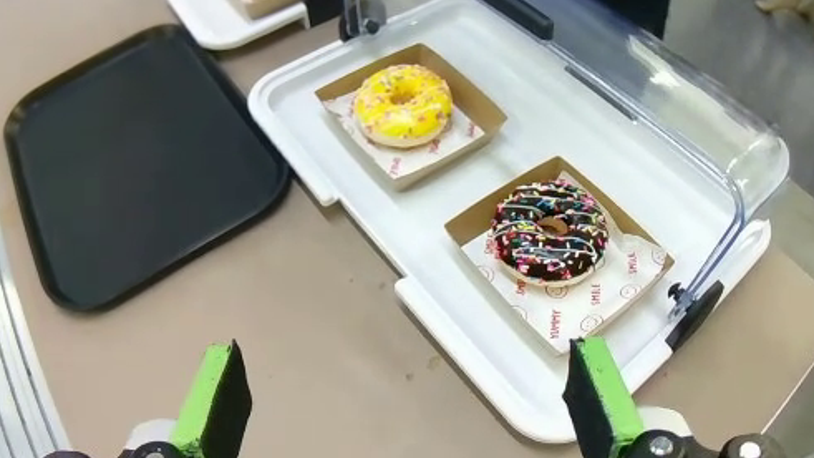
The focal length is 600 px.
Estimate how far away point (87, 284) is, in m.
0.47
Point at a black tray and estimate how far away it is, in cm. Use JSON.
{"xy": [143, 161], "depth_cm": 55.7}
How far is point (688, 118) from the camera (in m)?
0.35
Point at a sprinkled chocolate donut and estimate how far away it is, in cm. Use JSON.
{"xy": [549, 234], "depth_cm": 46.1}
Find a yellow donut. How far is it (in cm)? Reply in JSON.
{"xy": [402, 107], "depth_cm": 55.1}
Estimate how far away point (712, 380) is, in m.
0.42
